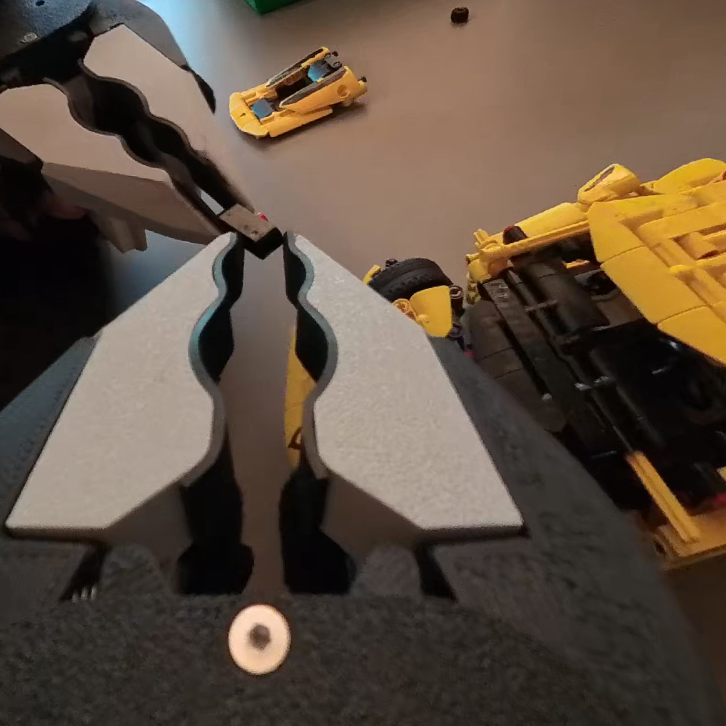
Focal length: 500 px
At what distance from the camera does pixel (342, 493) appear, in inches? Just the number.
2.8

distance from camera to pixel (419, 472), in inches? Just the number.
3.0

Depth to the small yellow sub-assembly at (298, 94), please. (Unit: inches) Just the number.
13.0

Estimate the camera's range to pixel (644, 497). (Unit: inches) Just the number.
6.8

